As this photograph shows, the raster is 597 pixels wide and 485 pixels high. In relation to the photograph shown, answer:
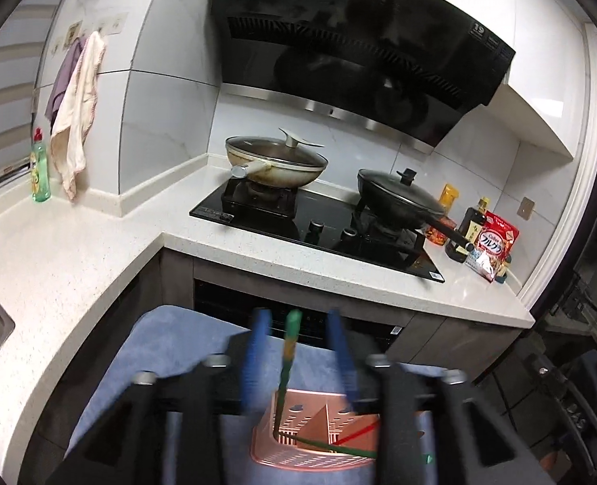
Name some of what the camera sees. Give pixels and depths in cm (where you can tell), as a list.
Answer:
- green chopstick (288, 360)
- pink utensil caddy (297, 461): 19.7 cm
- white counter (75, 269)
- gas hob (317, 229): 65.4 cm

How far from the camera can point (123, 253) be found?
40.2 centimetres

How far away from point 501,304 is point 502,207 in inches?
23.63

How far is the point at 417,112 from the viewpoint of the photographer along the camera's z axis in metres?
0.739

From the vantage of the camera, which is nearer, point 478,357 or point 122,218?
point 122,218

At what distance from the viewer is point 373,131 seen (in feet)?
2.991

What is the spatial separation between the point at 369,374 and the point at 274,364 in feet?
1.129

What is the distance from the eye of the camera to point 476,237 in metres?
0.789

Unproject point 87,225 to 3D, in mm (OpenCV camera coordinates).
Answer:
(-497, -44, 427)

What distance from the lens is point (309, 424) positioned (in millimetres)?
233

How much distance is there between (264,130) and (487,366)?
4.660ft

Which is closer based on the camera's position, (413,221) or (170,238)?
(170,238)

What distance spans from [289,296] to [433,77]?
791mm

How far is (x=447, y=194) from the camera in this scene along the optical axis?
0.970m

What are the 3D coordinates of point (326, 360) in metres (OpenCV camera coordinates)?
(0.051, 0.211, 0.405)

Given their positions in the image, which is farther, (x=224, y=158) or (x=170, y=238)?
(x=224, y=158)

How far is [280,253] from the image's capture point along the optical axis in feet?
1.851

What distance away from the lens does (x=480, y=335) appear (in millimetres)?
648
